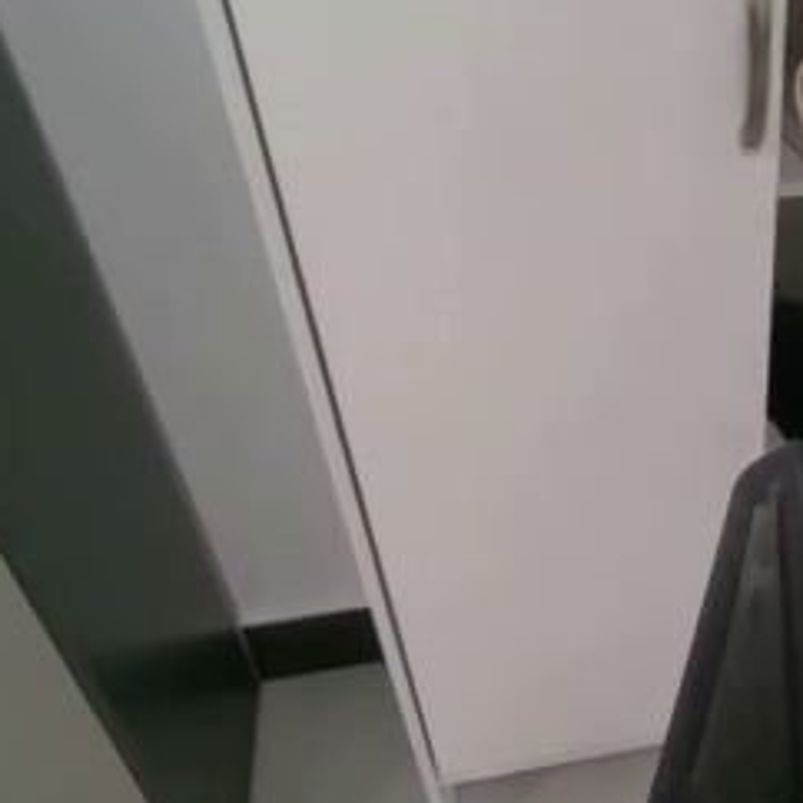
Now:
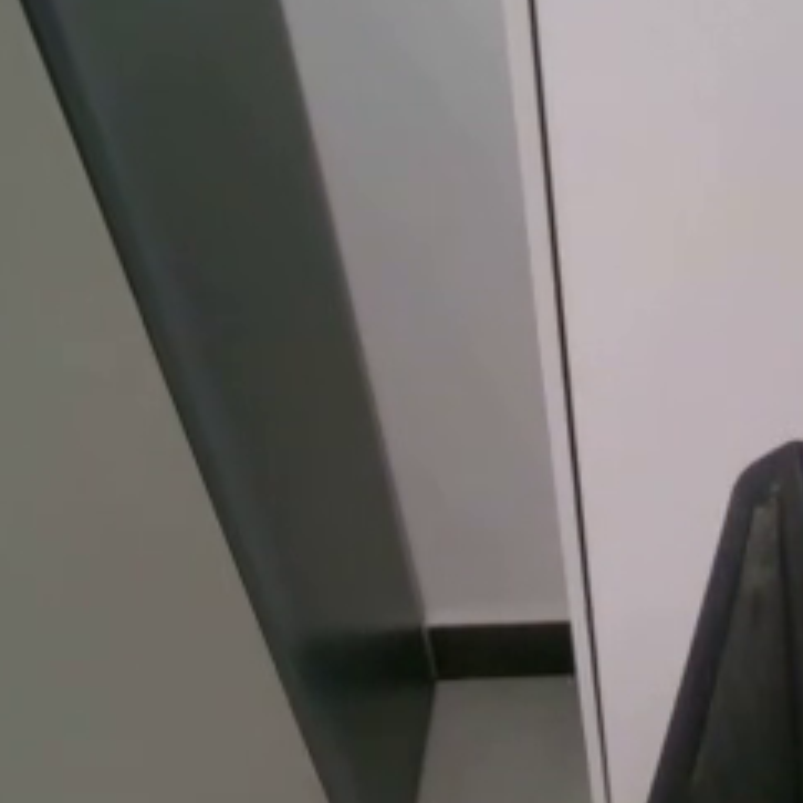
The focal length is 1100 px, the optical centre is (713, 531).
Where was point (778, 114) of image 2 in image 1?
[473, 66]
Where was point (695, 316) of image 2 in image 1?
[429, 266]
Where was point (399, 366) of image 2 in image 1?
[171, 365]
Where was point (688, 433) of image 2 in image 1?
[443, 381]
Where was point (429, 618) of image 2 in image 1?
[242, 619]
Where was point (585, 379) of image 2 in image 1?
[333, 337]
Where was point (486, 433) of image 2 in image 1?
[272, 423]
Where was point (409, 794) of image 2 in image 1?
[240, 793]
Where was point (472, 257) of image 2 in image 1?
[230, 247]
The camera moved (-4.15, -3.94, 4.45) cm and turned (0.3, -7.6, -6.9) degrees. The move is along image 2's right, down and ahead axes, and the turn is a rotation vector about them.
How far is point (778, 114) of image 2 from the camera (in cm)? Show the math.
Same point in image 1: (473, 66)
Lens distortion: small
With the camera's turn undone = (473, 66) rotated by (-0.3, 7.6, 6.9) degrees = (678, 64)
Disparity in x = 678 - 778 = -100 px
Pixels from centre = 678 - 713 = -35 px
Depth = (focal length · move right - pixels from centre · move ahead) / disparity = (1100 · (-4.15) - (-35) · 4.45) / (-100) = (-4565 - (-155.75)) / (-100) = -4409.25 / (-100) = 44.1 cm
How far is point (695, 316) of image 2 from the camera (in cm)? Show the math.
Same point in image 1: (429, 266)
Lens distortion: small
With the camera's turn undone = (429, 266) rotated by (-0.3, 7.6, 6.9) degrees = (613, 255)
Disparity in x = 613 - 695 = -82 px
Pixels from centre = 613 - 713 = -100 px
Depth = (focal length · move right - pixels from centre · move ahead) / disparity = (1100 · (-4.15) - (-100) · 4.45) / (-82) = (-4565 - (-445)) / (-82) = -4120 / (-82) = 50.2 cm
